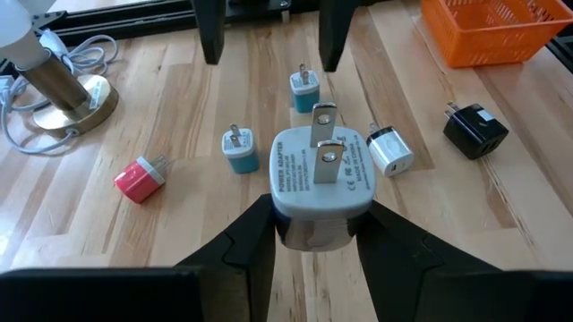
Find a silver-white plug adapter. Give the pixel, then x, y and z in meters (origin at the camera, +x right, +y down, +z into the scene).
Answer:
(320, 174), at (0.008, 0.003, 0.075)

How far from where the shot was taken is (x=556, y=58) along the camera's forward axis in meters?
0.335

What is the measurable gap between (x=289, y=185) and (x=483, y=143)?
0.788ft

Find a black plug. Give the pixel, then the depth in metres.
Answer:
(475, 130), 0.252 metres

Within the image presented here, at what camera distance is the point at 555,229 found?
227 millimetres

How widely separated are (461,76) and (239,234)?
14.15 inches

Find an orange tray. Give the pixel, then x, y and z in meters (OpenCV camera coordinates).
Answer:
[489, 32], at (0.206, -0.135, 0.294)

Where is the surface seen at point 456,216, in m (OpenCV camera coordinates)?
(0.141, 0.045, 0.243)

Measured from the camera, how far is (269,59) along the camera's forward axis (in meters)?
0.399

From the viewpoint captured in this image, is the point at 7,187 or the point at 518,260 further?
the point at 7,187

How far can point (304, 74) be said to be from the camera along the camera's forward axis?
1.004 feet

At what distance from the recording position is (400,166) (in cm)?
25.9

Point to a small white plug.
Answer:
[390, 149]

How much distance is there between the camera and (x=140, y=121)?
1.177ft

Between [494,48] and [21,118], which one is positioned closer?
[494,48]

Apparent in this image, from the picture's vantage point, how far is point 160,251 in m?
0.256

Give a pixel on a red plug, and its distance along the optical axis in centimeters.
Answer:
[140,175], 27.1 centimeters

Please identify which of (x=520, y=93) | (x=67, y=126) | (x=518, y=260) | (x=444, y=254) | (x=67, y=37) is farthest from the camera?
(x=67, y=37)

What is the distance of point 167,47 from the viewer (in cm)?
44.7

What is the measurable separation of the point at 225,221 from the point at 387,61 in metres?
0.278

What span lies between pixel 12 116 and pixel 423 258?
1.710 ft

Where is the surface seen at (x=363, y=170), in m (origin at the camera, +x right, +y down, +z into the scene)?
(0.021, 0.002, 0.080)
